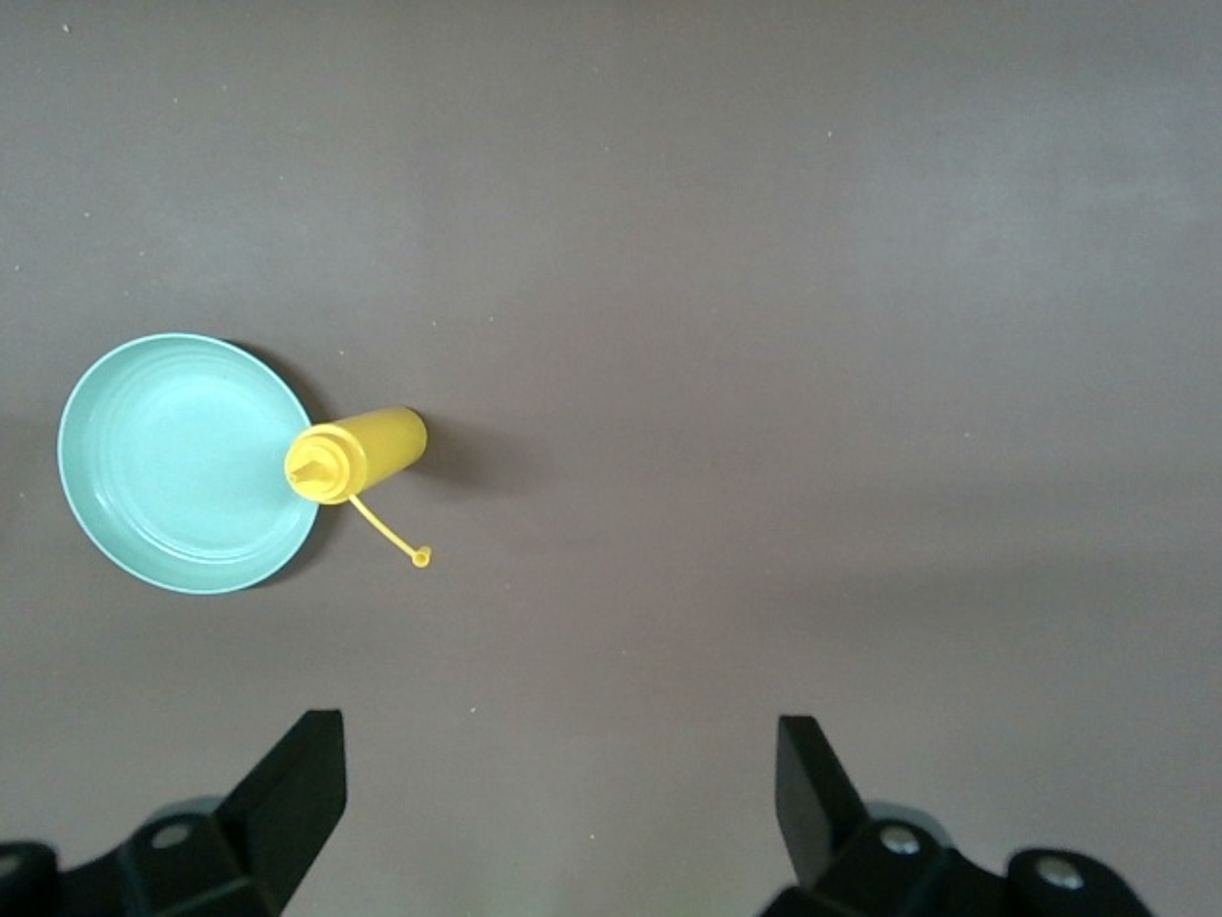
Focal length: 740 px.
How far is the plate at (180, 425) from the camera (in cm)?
56.2
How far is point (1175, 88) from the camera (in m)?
0.51
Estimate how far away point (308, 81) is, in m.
0.52
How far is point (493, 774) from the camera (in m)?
0.62
